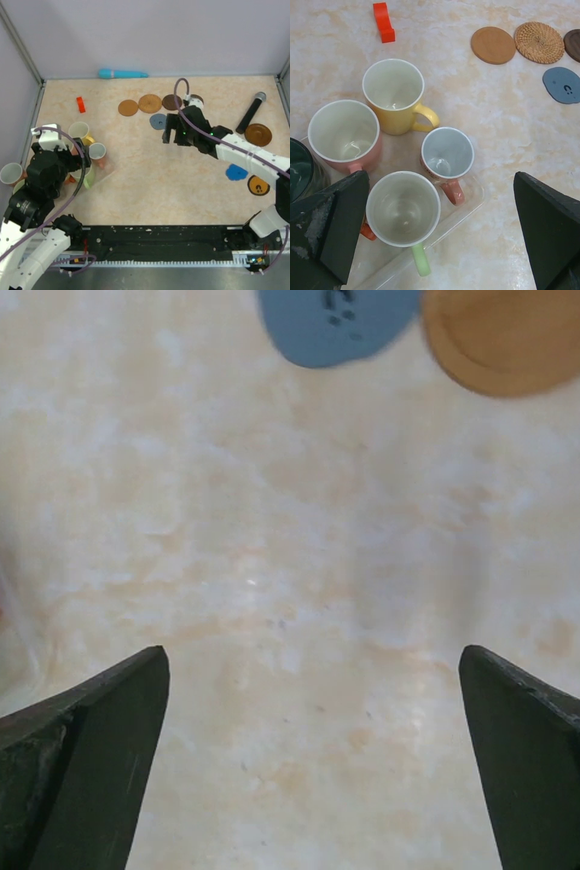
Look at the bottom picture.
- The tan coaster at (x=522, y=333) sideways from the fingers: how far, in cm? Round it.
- right: 9 centimetres
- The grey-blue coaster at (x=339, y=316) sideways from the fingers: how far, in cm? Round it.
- right: 1 centimetre
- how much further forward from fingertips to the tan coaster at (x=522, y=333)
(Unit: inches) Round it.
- approx. 6 inches
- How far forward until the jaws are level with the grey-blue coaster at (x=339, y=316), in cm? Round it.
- approx. 19 centimetres
